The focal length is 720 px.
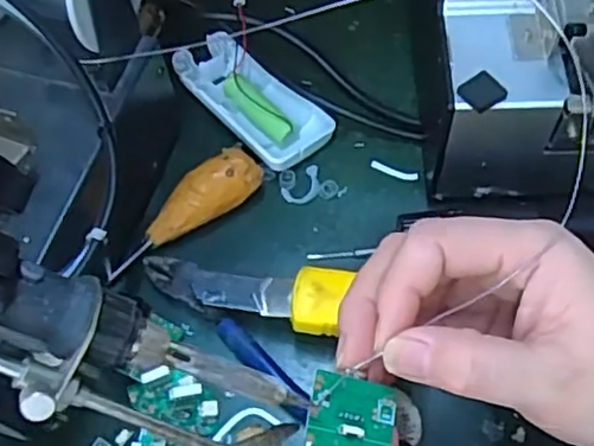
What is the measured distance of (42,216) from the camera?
29.8 centimetres

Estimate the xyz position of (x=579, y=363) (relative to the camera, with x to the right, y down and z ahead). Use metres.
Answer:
(0.093, 0.047, 0.236)

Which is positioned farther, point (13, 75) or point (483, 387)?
point (13, 75)

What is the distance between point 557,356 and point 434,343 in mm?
41

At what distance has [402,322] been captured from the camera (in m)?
0.25

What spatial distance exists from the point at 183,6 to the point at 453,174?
17.3 centimetres

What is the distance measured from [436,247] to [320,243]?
123 mm

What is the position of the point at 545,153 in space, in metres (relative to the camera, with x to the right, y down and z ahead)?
(0.115, -0.032, 0.328)

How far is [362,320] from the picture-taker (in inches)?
10.01

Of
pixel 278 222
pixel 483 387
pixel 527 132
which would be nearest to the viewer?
pixel 483 387

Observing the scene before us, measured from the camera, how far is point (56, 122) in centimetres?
31.9

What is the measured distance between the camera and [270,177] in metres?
0.38

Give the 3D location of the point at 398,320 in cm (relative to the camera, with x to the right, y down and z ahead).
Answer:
(3.5, 3.4, 24.6)

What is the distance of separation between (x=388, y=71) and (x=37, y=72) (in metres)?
0.19

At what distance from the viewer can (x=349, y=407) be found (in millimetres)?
245

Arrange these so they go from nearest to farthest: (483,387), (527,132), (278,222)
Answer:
(483,387)
(527,132)
(278,222)

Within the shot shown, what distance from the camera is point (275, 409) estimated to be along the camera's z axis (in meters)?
0.33

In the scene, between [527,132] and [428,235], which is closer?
[428,235]

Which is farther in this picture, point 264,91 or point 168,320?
point 264,91

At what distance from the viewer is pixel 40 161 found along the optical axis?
312 millimetres

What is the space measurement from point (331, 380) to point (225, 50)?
9.04 inches

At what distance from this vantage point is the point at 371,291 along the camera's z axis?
0.845ft

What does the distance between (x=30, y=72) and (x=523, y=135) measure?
0.22m
